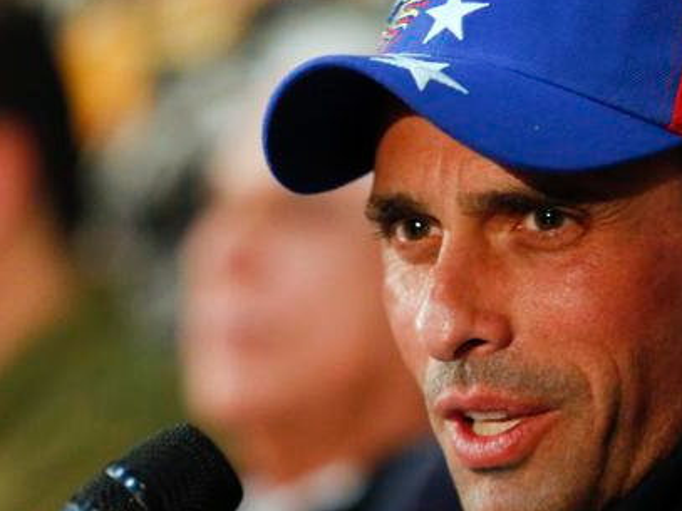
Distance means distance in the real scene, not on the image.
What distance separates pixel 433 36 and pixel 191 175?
4200 millimetres

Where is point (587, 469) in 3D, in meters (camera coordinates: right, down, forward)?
(0.18, 0.16, 2.77)

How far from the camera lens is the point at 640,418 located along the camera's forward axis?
2.80 m

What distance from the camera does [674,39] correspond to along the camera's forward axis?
2.76 m

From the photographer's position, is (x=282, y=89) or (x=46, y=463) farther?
(x=46, y=463)

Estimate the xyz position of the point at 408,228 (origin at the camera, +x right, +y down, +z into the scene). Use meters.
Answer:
(0.05, -0.02, 2.96)

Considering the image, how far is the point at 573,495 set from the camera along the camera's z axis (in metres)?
2.76

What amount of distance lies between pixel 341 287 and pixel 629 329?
12.7ft

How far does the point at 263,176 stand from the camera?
22.4 feet

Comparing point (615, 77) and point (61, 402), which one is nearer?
point (615, 77)

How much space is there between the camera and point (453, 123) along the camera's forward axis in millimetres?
2710

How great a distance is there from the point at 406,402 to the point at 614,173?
364 centimetres

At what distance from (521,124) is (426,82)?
9 centimetres

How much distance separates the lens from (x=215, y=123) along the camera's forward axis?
7.08 meters

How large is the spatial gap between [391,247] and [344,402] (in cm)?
353

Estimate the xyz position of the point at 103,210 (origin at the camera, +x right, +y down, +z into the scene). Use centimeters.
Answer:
(-46, -9, 737)

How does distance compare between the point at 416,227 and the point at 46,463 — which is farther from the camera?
the point at 46,463

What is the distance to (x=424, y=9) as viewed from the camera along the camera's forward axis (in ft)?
9.65

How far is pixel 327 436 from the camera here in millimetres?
6550

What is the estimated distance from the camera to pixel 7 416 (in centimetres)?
740

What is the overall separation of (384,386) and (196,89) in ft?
3.15
